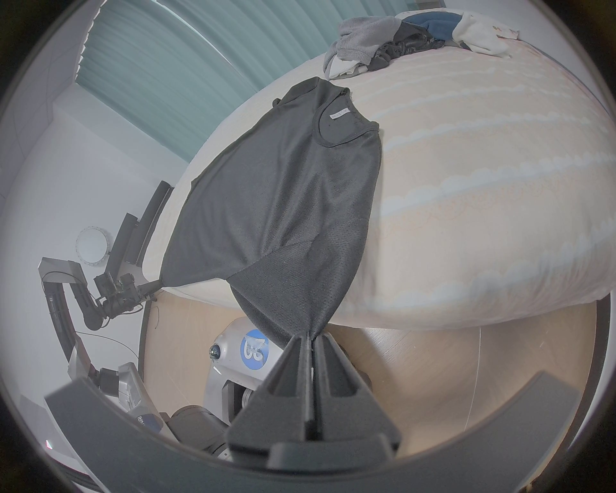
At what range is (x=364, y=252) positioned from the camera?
0.13 metres

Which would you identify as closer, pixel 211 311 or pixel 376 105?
pixel 376 105

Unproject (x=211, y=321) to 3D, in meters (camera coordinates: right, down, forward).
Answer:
(-0.590, 0.462, 0.880)

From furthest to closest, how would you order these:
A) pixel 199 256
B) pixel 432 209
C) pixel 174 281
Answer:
pixel 174 281 > pixel 199 256 > pixel 432 209

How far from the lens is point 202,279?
234 mm

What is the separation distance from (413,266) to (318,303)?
7.1 cm

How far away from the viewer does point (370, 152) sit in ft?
0.47

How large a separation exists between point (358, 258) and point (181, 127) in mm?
2642

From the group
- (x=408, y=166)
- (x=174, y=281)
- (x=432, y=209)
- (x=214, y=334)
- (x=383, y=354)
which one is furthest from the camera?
(x=214, y=334)

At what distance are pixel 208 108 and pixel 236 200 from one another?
206.7 centimetres

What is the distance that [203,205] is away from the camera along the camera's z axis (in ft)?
1.11

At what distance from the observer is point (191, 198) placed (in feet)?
1.40

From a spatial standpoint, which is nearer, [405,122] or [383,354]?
[405,122]

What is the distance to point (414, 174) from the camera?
0.12 m

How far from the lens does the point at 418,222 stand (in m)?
0.11

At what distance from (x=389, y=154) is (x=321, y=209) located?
3.58 inches

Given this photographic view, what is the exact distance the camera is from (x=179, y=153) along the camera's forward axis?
1907 millimetres

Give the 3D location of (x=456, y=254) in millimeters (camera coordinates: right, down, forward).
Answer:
(101, 6, 90)

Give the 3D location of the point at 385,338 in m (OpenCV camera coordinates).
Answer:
(0.229, 0.272, 0.424)

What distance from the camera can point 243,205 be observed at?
0.23 meters

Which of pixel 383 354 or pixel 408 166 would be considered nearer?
pixel 408 166

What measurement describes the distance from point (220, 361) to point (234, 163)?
0.51 m

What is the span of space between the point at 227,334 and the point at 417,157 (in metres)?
0.54
